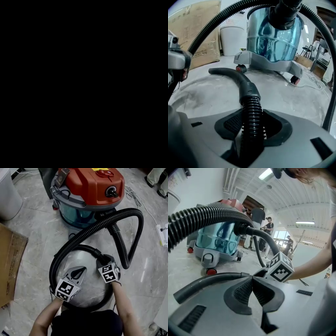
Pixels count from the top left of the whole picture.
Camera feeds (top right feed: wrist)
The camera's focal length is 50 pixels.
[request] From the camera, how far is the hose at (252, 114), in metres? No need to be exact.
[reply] 0.08
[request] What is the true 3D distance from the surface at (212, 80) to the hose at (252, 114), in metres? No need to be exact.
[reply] 0.23
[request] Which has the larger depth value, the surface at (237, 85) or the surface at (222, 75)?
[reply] surface at (222, 75)
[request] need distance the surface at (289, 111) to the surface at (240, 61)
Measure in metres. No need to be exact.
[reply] 0.26
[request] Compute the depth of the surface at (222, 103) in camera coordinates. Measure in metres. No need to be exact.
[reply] 0.13
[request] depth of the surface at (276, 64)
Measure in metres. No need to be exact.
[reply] 0.18
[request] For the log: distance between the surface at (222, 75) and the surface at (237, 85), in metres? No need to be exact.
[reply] 0.11
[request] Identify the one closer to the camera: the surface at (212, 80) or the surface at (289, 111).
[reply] surface at (289, 111)
